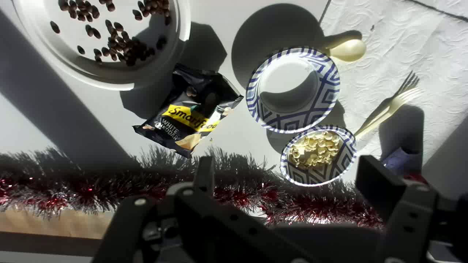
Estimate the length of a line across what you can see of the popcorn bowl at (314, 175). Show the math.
Physical size ≈ 14.1 cm
Opposite edges: (280, 159), (356, 153)
Size in the image = √((356 - 280)² + (159 - 153)²) = 76 px
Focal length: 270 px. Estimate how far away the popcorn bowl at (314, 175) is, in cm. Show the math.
Depth = focal length · physical size / size in the image = 270 · 14.1 / 76 = 50.1 cm
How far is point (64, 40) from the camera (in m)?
0.405
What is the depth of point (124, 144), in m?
0.517
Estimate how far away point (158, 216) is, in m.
0.109
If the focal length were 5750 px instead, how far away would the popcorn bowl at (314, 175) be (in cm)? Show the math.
Depth = focal length · physical size / size in the image = 5750 · 14.1 / 76 = 1066.8 cm
